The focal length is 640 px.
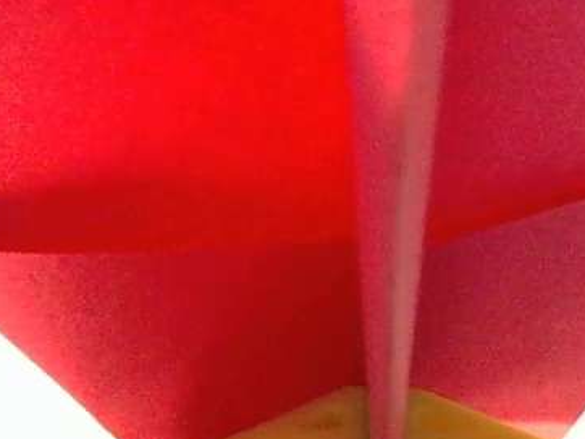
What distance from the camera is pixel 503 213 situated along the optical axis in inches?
3.45

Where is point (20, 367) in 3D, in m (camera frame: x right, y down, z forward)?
(-0.066, 0.036, 0.167)

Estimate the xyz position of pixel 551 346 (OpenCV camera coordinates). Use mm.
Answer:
(42, 20, 98)

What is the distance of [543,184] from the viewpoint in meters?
0.088

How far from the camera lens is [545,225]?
89mm

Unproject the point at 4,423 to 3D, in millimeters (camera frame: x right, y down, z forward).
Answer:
(-74, 53, 176)

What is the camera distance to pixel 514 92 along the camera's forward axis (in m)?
0.088

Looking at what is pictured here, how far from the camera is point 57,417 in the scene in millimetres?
170

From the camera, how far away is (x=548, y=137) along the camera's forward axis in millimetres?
89

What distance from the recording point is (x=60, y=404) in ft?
0.550

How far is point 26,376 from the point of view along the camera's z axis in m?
0.168

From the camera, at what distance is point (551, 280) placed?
3.65 inches
